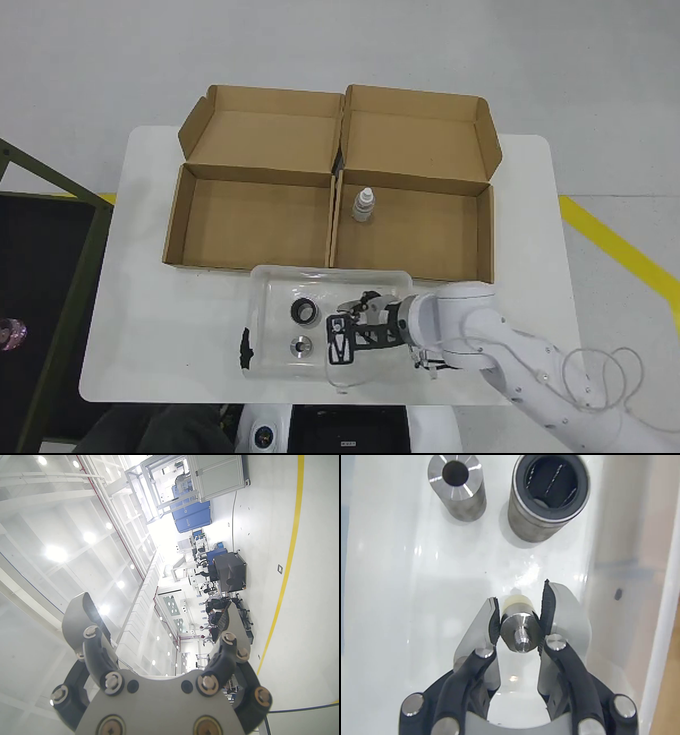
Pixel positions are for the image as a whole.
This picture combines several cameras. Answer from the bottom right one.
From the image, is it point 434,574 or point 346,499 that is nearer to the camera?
point 346,499

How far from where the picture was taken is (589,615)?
0.194m

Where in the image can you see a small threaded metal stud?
(517, 632)

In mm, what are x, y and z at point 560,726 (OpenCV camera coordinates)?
(15, 41, 58)

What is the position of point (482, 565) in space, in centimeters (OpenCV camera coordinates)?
(-2.8, -2.8, 19.4)

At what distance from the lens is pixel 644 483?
0.132 meters

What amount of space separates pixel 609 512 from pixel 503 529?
104 mm

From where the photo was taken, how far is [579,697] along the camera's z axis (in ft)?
0.213

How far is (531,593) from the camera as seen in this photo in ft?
0.649

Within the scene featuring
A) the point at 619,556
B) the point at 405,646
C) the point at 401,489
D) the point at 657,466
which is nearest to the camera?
the point at 657,466

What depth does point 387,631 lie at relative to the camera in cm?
18.4

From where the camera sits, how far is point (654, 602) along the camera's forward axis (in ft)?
0.362

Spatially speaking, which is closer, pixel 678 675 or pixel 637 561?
pixel 637 561

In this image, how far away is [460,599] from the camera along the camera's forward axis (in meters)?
0.196

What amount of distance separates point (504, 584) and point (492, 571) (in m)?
0.017

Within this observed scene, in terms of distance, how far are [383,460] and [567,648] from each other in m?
0.191

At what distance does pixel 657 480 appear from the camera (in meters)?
0.118

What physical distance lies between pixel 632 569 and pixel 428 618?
18.5 cm
